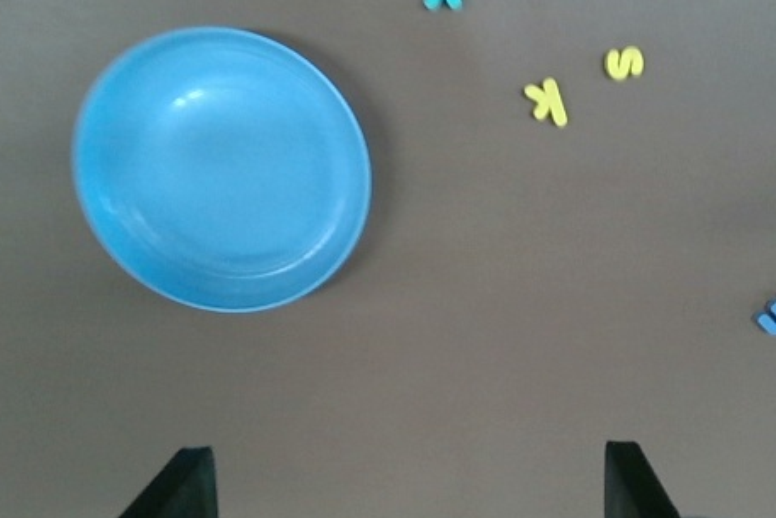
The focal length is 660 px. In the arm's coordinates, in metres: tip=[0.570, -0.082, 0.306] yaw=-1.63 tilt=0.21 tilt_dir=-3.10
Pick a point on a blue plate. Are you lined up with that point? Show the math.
Blue plate: at (221, 165)
Spot straight below the gripper: (430, 163)
Gap right in the image ≈ -0.146 m
Gap up in the image ≈ 0.003 m
Image right, in the arm's axes = (cos(yaw), sin(yaw)) = (cos(-1.63), sin(-1.63)) = (-0.059, -0.998)
Image up, in the arm's axes = (-sin(yaw), cos(yaw)) = (0.998, -0.059)
Move = gap right · image right + gap up · image up = -0.146 · (-0.059, -0.998) + 0.003 · (0.998, -0.059) = (0.012, 0.146) m
New position = tip + move = (0.570, -0.082) + (0.012, 0.146) = (0.582, 0.064) m
Distance to move = √(0.012² + 0.146²) = 0.146 m
Lined up (within 0.02 m)? 0.146 ≥ 0.02, so no
